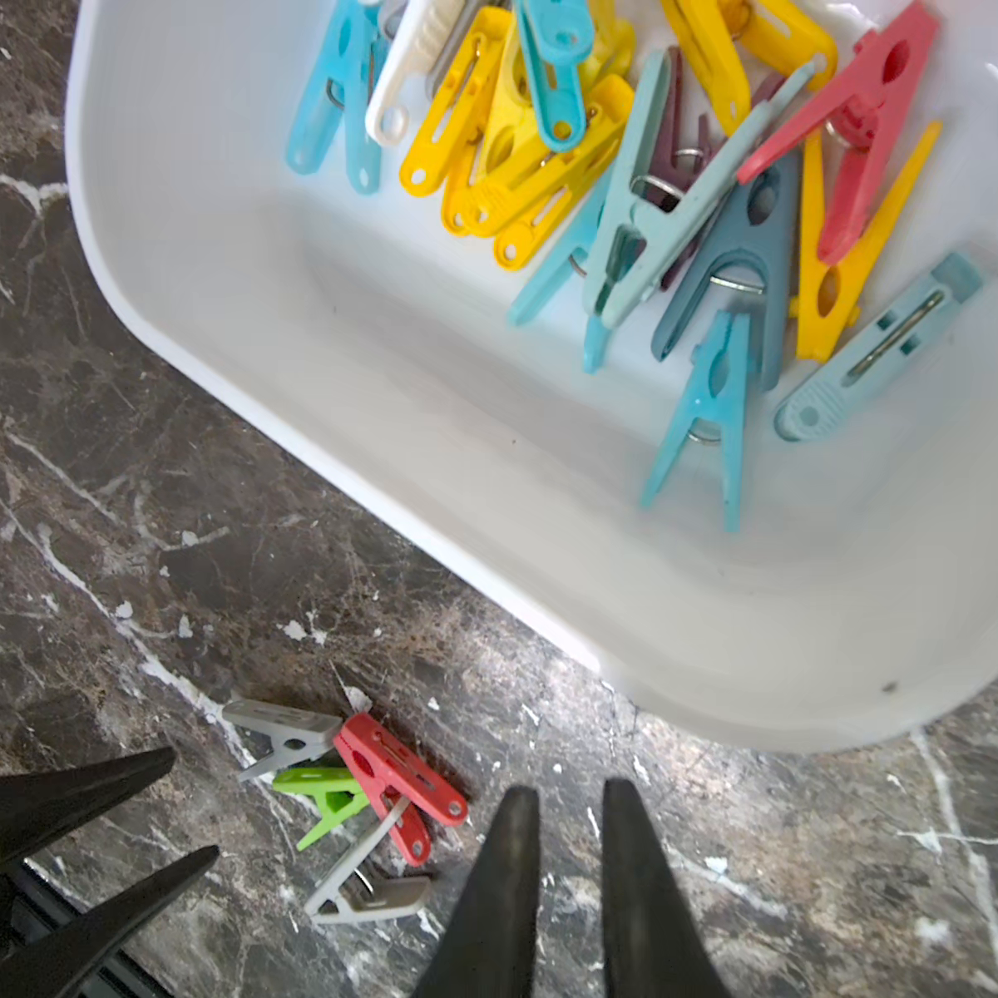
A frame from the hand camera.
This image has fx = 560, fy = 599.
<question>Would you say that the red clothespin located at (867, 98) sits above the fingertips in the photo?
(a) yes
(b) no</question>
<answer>(a)</answer>
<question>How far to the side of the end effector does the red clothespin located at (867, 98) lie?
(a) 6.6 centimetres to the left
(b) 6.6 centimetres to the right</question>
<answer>(b)</answer>
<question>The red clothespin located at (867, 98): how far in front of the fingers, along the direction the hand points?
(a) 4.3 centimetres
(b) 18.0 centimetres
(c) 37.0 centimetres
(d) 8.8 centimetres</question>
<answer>(d)</answer>
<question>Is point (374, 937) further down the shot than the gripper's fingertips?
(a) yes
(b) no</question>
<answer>(a)</answer>
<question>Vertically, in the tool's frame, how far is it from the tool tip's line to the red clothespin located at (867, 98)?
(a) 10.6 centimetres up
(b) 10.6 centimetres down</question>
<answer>(a)</answer>
